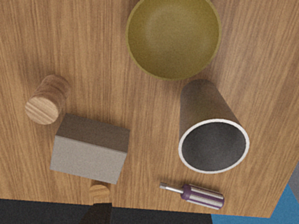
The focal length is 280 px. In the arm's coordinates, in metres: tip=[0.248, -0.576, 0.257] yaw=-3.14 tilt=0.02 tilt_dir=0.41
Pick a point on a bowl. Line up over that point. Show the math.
Bowl: pixel (173, 37)
Spot straight below the gripper: (173, 35)
Gap right in the image ≈ 0.000 m
Gap up in the image ≈ -0.003 m
Image right, in the arm's axes = (cos(yaw), sin(yaw)) = (cos(-3.14), sin(-3.14)) = (-1.000, -0.002)
Image up, in the arm's axes = (-sin(yaw), cos(yaw)) = (0.002, -1.000)
Move = gap right × image right + gap up × image up = 0.000 × (-1.000, -0.002) + (-0.003) × (0.002, -1.000) = (0.000, 0.003) m
Target = tip + move = (0.248, -0.576) + (0.000, 0.003) = (0.248, -0.573) m
Length of the move = √(0.000² + 0.003²) = 0.003 m
Already lined up (within 0.02 m)? 0.003 < 0.02, so yes
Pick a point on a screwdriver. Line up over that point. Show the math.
Screwdriver: pixel (197, 195)
Spot straight below the gripper: (173, 35)
Gap right in the image ≈ 0.052 m
Gap up in the image ≈ -0.259 m
Image right, in the arm's axes = (cos(yaw), sin(yaw)) = (cos(-3.14), sin(-3.14)) = (-1.000, -0.002)
Image up, in the arm's axes = (-sin(yaw), cos(yaw)) = (0.002, -1.000)
Move = gap right × image right + gap up × image up = 0.052 × (-1.000, -0.002) + (-0.259) × (0.002, -1.000) = (-0.053, 0.259) m
Target = tip + move = (0.248, -0.576) + (-0.053, 0.259) = (0.195, -0.317) m
Length of the move = √((-0.053)² + 0.259²) = 0.264 m
Already lined up (within 0.02 m)? 0.264 ≥ 0.02, so no
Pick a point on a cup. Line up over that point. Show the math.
Cup: pixel (211, 137)
Spot straight below the gripper: (173, 35)
Gap right in the image ≈ 0.051 m
Gap up in the image ≈ -0.112 m
Image right, in the arm's axes = (cos(yaw), sin(yaw)) = (cos(-3.14), sin(-3.14)) = (-1.000, -0.002)
Image up, in the arm's axes = (-sin(yaw), cos(yaw)) = (0.002, -1.000)
Move = gap right × image right + gap up × image up = 0.051 × (-1.000, -0.002) + (-0.112) × (0.002, -1.000) = (-0.051, 0.112) m
Target = tip + move = (0.248, -0.576) + (-0.051, 0.112) = (0.197, -0.464) m
Length of the move = √((-0.051)² + 0.112²) = 0.123 m
Already lined up (within 0.02 m)? 0.123 ≥ 0.02, so no
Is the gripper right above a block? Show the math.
Block: pixel (90, 149)
Spot straight below the gripper: (173, 35)
Gap right in the image ≈ -0.105 m
Gap up in the image ≈ -0.137 m
Image right, in the arm's axes = (cos(yaw), sin(yaw)) = (cos(-3.14), sin(-3.14)) = (-1.000, -0.002)
Image up, in the arm's axes = (-sin(yaw), cos(yaw)) = (0.002, -1.000)
Move = gap right × image right + gap up × image up = -0.105 × (-1.000, -0.002) + (-0.137) × (0.002, -1.000) = (0.105, 0.137) m
Target = tip + move = (0.248, -0.576) + (0.105, 0.137) = (0.353, -0.439) m
Length of the move = √(0.105² + 0.137²) = 0.173 m
Lined up (within 0.02 m)? 0.173 ≥ 0.02, so no
